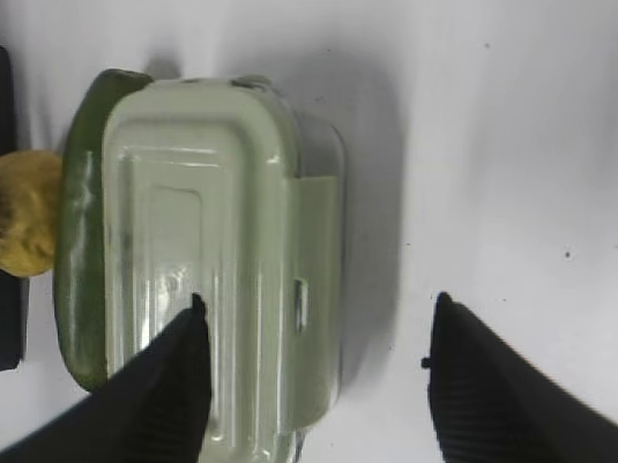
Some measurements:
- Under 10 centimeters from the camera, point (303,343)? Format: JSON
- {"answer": false}
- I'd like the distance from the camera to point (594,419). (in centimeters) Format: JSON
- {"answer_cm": 7.7}
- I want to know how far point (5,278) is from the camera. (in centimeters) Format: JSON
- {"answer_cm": 41.6}
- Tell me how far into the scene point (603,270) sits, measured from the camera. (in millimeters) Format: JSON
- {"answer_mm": 172}
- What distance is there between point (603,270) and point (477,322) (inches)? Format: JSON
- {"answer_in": 3.5}
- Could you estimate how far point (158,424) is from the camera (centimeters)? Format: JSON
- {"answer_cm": 8.7}
